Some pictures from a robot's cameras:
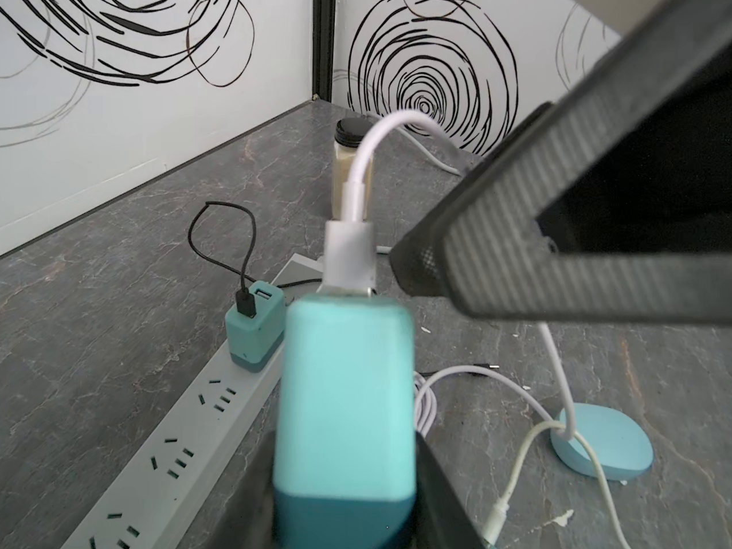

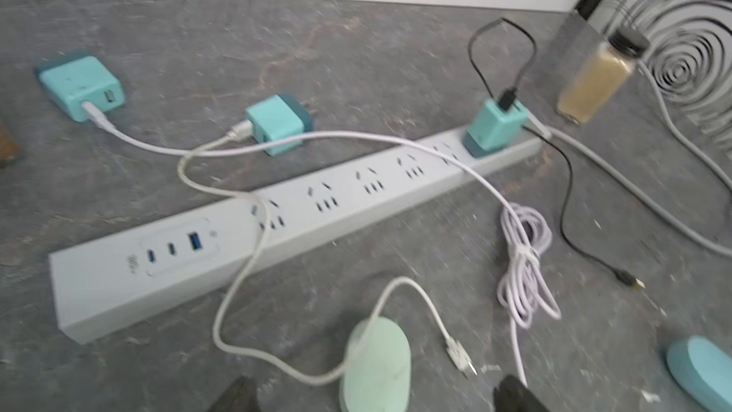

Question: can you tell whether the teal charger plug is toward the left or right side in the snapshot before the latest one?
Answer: left

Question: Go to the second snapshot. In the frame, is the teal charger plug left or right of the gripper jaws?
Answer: right

